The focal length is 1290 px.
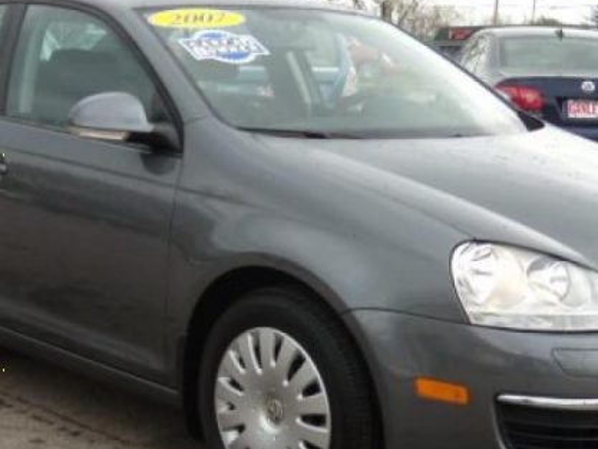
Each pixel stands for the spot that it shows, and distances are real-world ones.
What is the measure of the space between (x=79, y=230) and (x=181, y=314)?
22.2 inches

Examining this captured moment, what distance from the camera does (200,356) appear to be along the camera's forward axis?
4009mm

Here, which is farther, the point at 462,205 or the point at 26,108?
the point at 26,108

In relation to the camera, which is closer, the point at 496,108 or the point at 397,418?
the point at 397,418

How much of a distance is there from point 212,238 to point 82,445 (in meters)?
1.06

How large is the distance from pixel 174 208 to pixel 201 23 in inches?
32.4

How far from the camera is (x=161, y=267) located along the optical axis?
4.00 m

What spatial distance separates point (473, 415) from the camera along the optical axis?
3355mm

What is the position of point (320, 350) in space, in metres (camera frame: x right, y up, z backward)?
(0.06, -0.35, -3.53)

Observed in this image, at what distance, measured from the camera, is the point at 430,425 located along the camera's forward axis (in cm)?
339

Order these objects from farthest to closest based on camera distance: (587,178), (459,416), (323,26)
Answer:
(323,26), (587,178), (459,416)

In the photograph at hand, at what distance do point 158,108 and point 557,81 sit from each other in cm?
663

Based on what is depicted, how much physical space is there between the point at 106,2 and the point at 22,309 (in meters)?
1.13

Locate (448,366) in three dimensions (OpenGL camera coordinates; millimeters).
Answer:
(390, -371, -3355)

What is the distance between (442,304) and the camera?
11.1 ft

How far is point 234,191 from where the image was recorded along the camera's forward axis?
384 centimetres

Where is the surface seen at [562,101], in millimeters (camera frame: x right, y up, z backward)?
(2072, 966, -10227)

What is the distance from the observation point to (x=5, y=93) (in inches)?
189

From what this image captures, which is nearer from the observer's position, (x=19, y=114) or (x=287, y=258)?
(x=287, y=258)

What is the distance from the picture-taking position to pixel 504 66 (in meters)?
10.7

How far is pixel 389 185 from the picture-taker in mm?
3699

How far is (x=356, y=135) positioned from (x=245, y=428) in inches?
41.2

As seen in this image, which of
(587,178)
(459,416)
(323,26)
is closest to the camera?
(459,416)
